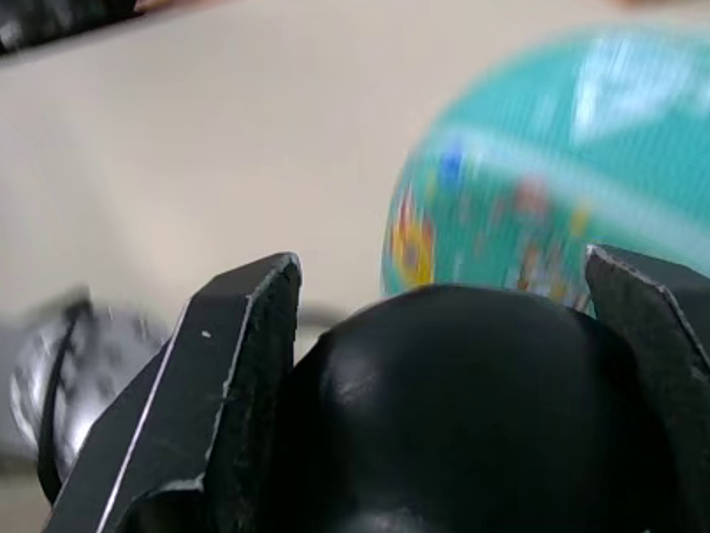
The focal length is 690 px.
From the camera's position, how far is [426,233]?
0.22 m

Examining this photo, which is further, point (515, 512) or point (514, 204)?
point (514, 204)

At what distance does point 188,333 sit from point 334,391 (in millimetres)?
17

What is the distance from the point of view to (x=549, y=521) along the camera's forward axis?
0.219 ft

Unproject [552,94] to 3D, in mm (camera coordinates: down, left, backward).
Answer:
(-53, -61, -206)

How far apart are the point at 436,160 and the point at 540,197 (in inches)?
1.81

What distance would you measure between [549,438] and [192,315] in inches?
1.55

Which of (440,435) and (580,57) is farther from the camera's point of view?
(580,57)

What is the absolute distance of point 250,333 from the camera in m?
0.07

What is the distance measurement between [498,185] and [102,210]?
36.4 cm

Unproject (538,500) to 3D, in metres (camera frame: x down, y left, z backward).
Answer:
(0.023, -0.018, -0.067)

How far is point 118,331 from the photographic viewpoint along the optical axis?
0.26 metres

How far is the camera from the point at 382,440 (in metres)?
0.07

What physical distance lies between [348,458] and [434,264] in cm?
15.1

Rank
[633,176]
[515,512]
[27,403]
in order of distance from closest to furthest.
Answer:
[515,512] → [633,176] → [27,403]

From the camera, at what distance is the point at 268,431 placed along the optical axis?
3.00 inches

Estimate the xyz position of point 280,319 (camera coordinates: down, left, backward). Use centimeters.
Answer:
(0.6, 0.9, -8.6)

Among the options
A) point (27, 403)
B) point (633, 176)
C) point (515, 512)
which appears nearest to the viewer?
point (515, 512)

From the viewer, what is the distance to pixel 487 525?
66mm

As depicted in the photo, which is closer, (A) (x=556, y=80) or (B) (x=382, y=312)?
(B) (x=382, y=312)

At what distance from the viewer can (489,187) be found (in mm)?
202

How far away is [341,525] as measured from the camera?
0.227 ft

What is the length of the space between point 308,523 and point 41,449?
192mm
